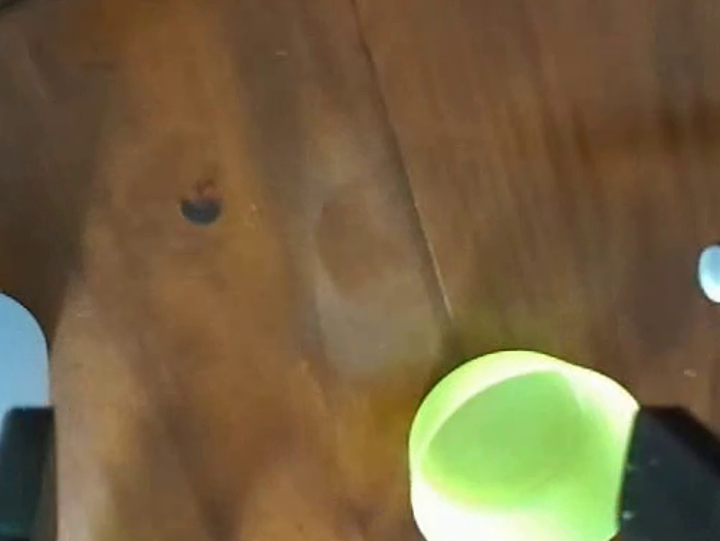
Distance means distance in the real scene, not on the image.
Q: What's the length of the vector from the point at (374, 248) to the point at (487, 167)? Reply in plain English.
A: About 6.5 cm, straight-line.
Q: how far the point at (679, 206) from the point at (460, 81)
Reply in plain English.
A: I get 13.4 cm.
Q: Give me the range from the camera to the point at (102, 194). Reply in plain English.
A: Around 48.9 cm.
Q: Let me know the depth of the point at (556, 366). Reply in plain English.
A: About 53.9 cm.
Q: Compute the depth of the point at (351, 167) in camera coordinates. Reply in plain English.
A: Depth: 51.4 cm.
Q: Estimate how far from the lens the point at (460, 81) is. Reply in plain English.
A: Its depth is about 51.3 cm.
